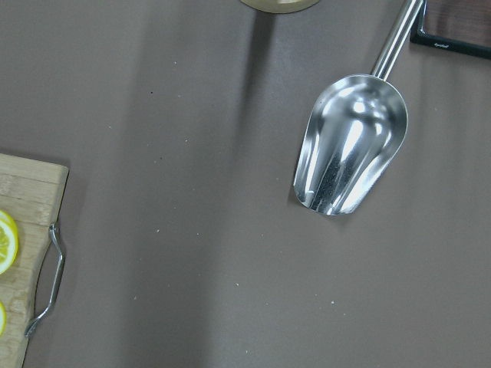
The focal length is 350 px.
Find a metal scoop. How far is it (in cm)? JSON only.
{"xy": [355, 133], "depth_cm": 37.6}
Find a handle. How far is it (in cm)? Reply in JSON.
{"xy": [401, 22], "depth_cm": 37.2}
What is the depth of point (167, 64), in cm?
40.6
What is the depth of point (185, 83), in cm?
40.4
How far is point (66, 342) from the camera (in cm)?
36.9
